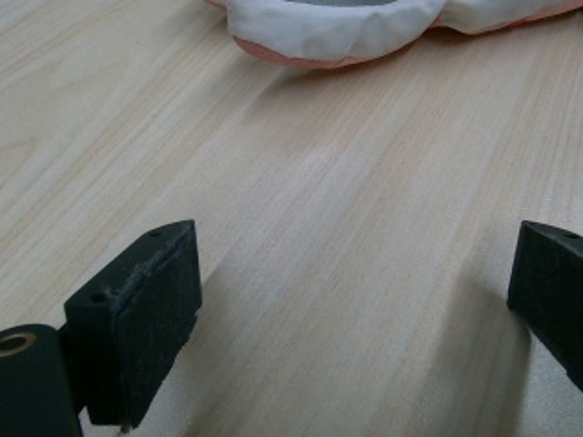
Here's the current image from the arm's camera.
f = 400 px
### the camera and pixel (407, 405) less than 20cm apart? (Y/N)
Y

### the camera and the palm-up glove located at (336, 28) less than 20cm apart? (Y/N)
Y

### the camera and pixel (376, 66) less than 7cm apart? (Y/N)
N

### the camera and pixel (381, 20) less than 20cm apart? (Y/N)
Y

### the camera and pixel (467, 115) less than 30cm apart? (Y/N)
Y

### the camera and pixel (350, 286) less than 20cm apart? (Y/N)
Y

